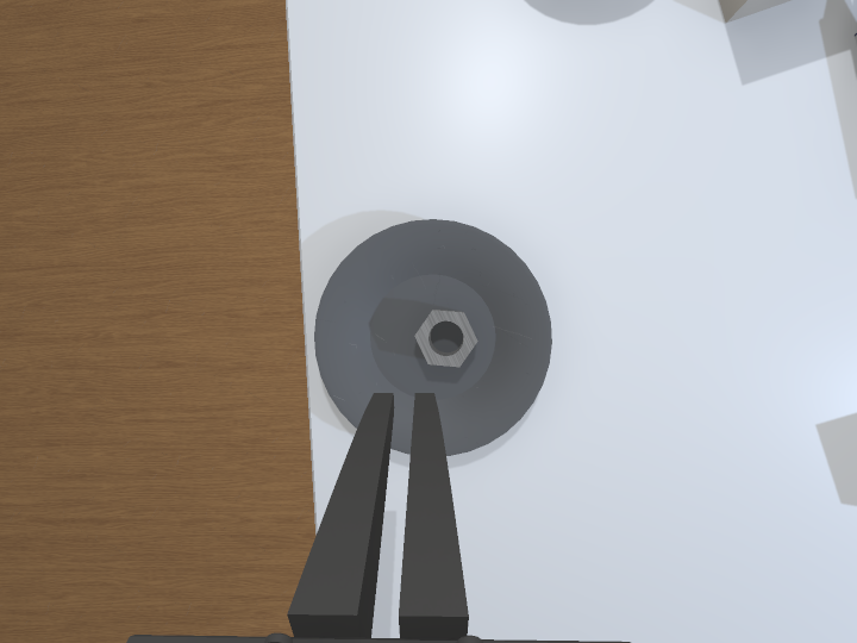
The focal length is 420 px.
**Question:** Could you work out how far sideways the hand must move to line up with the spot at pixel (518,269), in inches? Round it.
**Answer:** 2in to the right

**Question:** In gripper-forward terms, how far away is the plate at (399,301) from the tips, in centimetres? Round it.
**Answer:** Approximately 12cm

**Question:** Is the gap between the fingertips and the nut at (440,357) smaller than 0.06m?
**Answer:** No

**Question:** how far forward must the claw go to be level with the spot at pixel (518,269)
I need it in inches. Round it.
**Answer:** Approximately 4in

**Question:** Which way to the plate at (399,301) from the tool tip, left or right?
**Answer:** Left

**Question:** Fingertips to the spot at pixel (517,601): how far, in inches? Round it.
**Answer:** Approximately 8in

